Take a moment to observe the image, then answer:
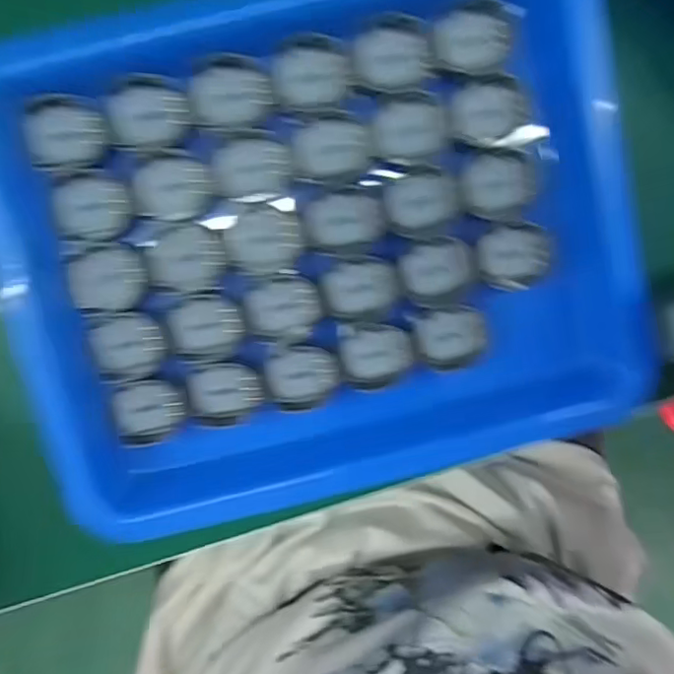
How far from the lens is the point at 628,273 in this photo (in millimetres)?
206

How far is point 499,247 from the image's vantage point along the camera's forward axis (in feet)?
0.710

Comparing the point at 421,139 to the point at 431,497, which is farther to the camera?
the point at 431,497

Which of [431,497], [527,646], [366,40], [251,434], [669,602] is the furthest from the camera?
[669,602]

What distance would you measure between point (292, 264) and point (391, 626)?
0.552ft

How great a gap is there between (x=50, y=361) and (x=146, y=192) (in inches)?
2.71

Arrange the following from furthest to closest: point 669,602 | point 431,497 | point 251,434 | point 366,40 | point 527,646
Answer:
1. point 669,602
2. point 431,497
3. point 527,646
4. point 251,434
5. point 366,40

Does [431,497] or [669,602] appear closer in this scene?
[431,497]

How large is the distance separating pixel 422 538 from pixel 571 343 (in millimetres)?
159

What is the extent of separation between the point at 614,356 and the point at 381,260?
0.308 feet

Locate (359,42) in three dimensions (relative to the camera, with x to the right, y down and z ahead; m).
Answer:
(0.008, -0.104, 0.200)

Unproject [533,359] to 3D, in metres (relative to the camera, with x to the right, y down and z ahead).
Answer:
(0.076, 0.008, 0.223)

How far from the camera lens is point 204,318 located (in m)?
0.217

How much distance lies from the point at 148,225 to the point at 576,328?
6.46 inches

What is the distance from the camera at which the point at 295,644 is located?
280mm

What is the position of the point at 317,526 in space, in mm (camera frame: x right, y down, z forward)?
(-11, 110, 342)

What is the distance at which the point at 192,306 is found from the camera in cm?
21.6

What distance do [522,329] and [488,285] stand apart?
0.072 feet

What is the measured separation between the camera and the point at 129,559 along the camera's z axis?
0.246 meters

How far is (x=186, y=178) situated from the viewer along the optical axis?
0.683ft

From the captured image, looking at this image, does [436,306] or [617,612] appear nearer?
[436,306]

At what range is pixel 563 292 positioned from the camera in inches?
8.44

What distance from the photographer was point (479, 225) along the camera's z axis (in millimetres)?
216
